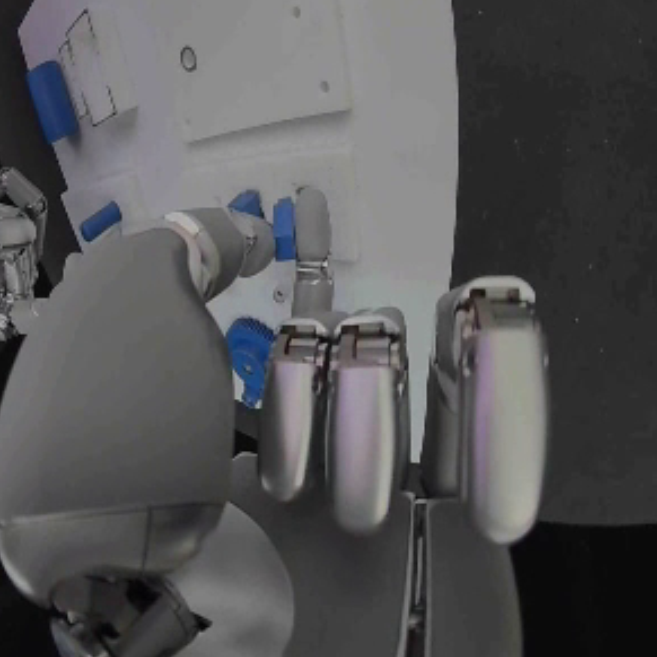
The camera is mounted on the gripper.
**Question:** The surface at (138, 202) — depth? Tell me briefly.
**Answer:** It's 204 millimeters away.

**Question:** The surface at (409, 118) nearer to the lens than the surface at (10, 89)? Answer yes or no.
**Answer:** Yes

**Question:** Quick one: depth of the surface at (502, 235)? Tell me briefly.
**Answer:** About 141 millimeters.

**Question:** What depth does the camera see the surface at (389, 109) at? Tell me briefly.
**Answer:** Roughly 124 millimeters from the viewpoint.

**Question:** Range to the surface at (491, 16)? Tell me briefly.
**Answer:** Close to 93 millimeters.

